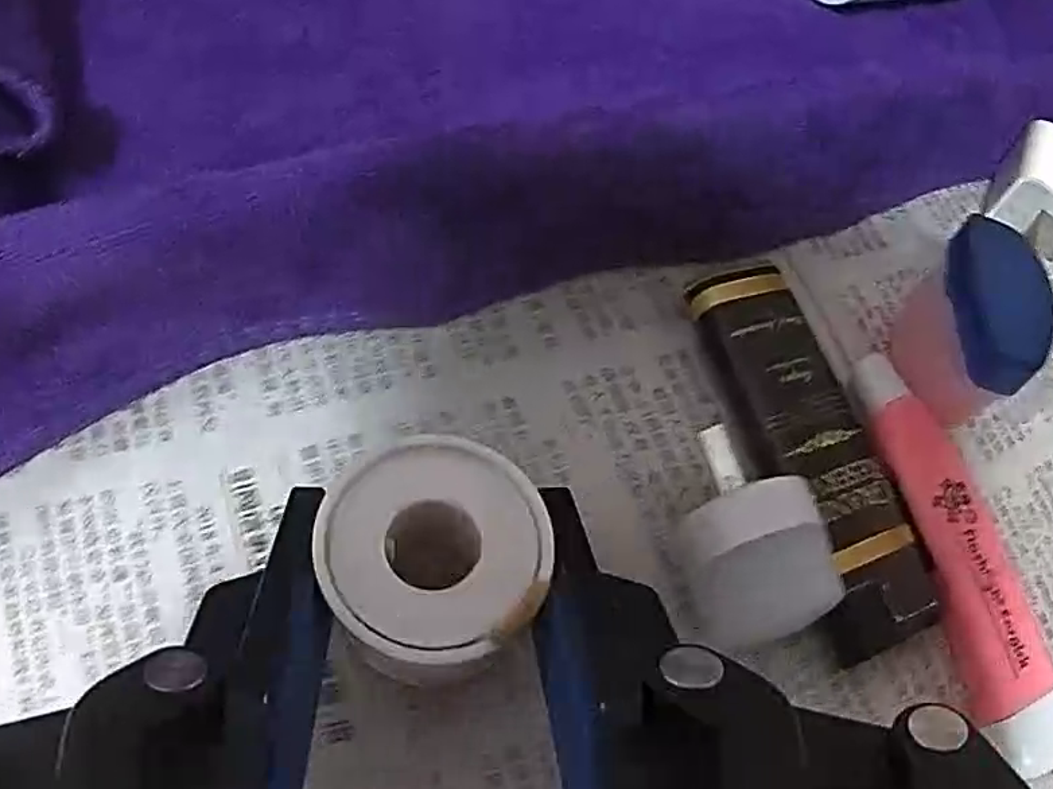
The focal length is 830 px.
Turn the picture upside down. Is the blue cap near x=997, y=282 now to the right or left of the white tape roll?
left

If someone pokes the right side of the white tape roll from the camera's perspective, does it slide farther or closer with respect to the blue cap near x=997, y=282?
farther

